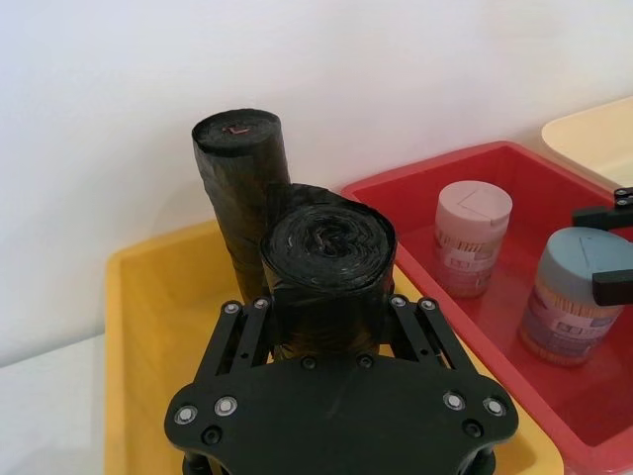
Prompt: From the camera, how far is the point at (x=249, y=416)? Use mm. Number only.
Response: 107

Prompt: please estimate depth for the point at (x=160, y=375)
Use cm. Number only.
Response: 27.0

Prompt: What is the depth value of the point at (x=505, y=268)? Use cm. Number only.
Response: 34.5

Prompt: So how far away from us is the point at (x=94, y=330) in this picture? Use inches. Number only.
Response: 12.5

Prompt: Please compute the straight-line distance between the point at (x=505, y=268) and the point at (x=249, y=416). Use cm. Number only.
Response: 30.3

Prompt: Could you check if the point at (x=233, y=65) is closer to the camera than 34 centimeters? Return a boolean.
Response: true

